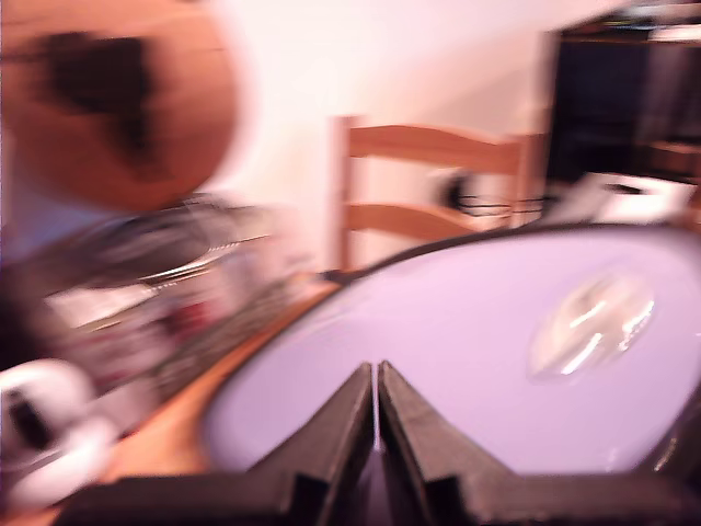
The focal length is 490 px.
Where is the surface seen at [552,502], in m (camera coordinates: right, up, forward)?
(0.021, -0.025, 0.052)

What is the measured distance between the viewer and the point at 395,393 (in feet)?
0.36

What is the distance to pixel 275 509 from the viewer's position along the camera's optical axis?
0.174ft

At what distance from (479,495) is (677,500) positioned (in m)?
0.02

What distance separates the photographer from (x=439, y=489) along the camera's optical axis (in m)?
0.07

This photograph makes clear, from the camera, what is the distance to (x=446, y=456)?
3.28 inches

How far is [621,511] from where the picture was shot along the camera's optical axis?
0.168ft

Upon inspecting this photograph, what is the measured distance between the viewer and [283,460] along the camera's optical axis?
0.08 metres

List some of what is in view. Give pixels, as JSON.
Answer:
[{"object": "wooden chair", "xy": [423, 144]}, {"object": "shiny oval metal button", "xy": [592, 323]}]

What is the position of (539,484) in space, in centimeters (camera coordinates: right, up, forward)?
(2.1, -2.5, 5.5)

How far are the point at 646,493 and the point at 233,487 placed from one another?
4.5cm

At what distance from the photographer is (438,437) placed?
3.52 inches

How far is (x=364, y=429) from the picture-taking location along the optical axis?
0.341 ft
